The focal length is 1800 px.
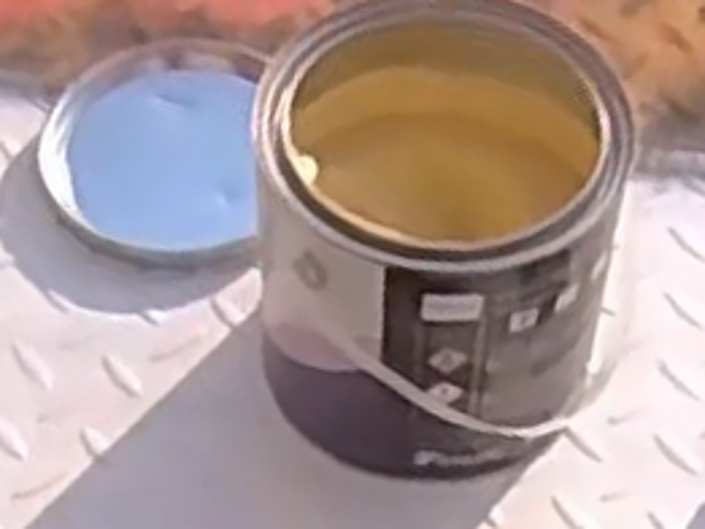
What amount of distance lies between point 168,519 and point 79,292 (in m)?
0.134

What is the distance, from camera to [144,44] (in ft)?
3.016

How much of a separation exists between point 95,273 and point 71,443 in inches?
3.85

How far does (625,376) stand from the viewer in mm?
820

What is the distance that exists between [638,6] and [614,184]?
0.288 m

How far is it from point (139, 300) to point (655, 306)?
9.58 inches

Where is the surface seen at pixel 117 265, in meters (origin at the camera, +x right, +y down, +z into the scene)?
(-0.112, 0.001, 0.862)

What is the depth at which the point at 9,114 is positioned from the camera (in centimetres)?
91.7

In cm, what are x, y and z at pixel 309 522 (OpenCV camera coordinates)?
(-1.9, 11.1, 77.0)

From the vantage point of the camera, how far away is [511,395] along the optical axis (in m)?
0.745

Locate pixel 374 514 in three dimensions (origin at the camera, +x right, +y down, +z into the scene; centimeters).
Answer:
(0.9, 10.7, 77.1)

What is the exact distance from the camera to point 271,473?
2.578 feet

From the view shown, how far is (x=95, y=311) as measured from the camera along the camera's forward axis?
843 mm

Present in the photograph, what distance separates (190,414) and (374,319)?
141 mm

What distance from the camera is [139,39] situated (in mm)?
952

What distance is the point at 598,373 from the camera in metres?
0.773

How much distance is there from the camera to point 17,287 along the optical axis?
2.798 feet
